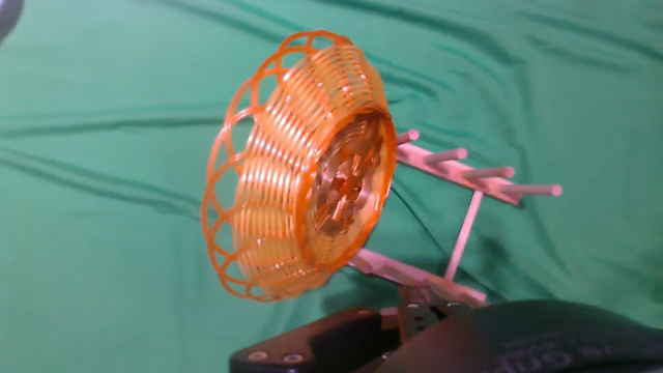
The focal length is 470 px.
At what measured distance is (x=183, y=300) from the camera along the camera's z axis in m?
0.452

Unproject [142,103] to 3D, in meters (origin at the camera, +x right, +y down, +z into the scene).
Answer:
(-0.186, -0.081, 0.446)

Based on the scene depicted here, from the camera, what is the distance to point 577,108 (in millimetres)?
498

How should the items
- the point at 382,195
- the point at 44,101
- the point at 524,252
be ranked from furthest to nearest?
the point at 524,252 > the point at 44,101 > the point at 382,195

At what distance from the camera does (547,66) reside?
493 millimetres

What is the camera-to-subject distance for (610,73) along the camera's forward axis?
501mm

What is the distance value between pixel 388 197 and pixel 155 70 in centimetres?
25.8

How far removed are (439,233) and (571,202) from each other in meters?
0.146

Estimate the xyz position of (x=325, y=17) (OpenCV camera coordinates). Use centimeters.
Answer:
(-1.2, -17.1, 46.9)

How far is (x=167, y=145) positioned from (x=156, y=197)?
0.050 meters

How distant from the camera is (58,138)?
0.436 metres

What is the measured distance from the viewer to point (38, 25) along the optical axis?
433 mm

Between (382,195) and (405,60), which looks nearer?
(382,195)

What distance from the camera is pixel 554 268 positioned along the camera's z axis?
49.7 centimetres

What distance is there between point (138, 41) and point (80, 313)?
0.855ft

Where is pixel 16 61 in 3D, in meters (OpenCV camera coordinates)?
(-0.296, -0.117, 0.431)

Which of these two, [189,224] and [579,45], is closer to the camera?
[189,224]

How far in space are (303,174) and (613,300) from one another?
0.403 m

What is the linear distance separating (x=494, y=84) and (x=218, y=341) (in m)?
0.381

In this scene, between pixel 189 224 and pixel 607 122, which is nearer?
pixel 189 224

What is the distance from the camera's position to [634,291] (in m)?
0.508

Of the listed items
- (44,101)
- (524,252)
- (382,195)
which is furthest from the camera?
(524,252)

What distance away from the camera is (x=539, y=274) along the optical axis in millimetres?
496
